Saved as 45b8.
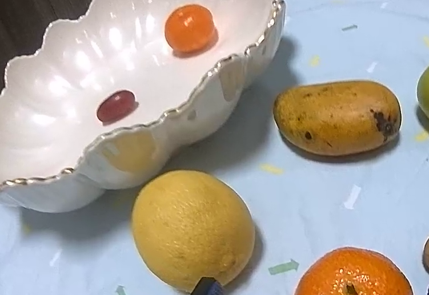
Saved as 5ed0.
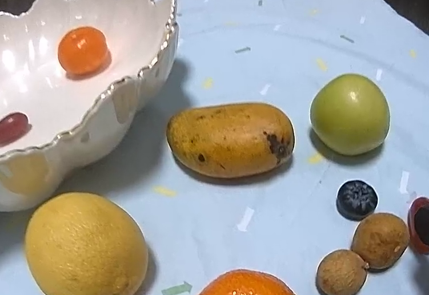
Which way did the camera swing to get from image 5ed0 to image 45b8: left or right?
left

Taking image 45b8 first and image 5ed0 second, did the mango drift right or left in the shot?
left

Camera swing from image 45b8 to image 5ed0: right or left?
right

